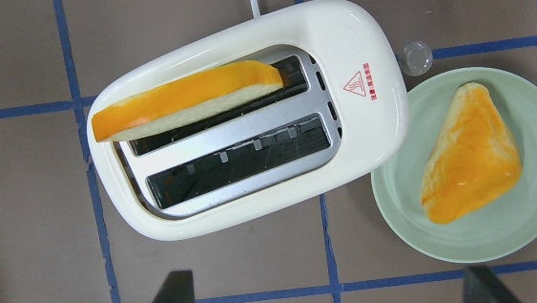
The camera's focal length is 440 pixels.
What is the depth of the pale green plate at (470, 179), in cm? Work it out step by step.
Actual size ≈ 20.0 cm
Edges: (435, 258), (518, 76)
Size in pixels = √((518 - 435)² + (258 - 76)²) = 200 px
Distance from the camera = focal length × actual size / size in pixels = 440 × 20.0 / 200 = 44.0 cm
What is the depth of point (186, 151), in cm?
30.8
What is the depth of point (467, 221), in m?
0.464
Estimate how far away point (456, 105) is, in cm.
42.6
